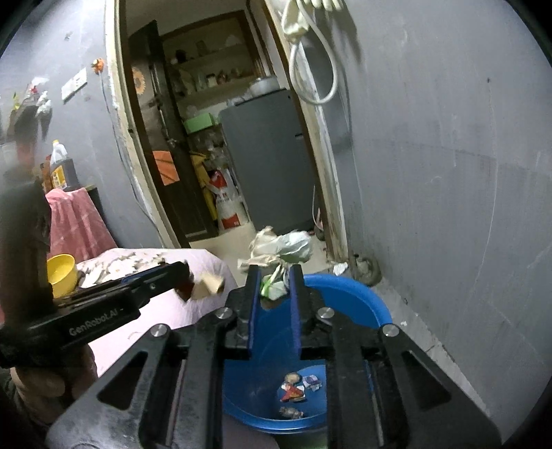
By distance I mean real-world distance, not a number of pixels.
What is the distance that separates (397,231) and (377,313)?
0.486m

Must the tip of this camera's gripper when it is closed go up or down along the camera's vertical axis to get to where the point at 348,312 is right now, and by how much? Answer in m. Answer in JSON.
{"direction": "down", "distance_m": 0.118}

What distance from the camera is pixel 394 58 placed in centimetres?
34.1

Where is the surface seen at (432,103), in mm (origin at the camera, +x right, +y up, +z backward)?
(347, 251, -307)

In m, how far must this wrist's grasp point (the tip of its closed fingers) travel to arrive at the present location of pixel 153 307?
0.248

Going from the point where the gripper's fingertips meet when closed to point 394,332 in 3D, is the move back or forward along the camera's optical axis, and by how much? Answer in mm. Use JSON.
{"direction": "back", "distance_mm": 66}

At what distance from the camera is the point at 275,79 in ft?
3.614

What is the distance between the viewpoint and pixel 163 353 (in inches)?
2.19

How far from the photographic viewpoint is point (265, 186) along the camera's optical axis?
46.08 inches

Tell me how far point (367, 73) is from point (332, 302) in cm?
61.9

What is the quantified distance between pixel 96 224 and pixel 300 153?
1063mm

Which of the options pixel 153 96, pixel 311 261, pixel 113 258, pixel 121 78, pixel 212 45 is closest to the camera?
pixel 113 258

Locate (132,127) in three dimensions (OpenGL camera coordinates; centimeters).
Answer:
(-55.6, 36.6, -65.6)

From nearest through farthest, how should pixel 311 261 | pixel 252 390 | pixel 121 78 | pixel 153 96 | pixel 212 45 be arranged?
pixel 252 390
pixel 121 78
pixel 311 261
pixel 153 96
pixel 212 45

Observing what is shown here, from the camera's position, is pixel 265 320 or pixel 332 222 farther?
pixel 332 222

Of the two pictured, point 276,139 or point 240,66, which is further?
point 240,66

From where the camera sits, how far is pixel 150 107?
1270 millimetres

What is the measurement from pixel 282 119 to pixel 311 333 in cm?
115.5

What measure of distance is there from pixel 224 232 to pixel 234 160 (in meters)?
0.784

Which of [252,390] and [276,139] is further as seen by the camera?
[276,139]

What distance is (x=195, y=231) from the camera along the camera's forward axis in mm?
1665

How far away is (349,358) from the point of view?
0.054m

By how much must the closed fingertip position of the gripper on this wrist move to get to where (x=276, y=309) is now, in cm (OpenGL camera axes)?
(0.7, -13.3, -24.5)

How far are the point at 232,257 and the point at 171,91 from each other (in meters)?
1.388

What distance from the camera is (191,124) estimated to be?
1.651m

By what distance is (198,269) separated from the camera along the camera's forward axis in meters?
0.372

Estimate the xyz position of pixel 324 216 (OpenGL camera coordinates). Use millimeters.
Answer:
(242, 14, -961)
